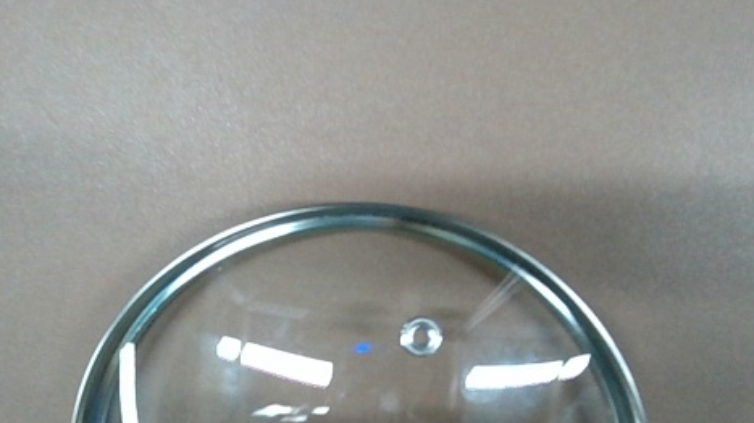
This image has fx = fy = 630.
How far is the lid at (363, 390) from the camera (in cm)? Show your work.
Actual span ≈ 16.7 cm
Edge pixels: (87, 368), (642, 413)
Span in pixels = √((642 - 87)² + (413 - 368)²) = 557 px
Depth = focal length × actual span / span in pixels = 630 × 16.7 / 557 = 18.9 cm
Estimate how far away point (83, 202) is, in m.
0.19
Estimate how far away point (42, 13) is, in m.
0.18
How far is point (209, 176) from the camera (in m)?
0.18
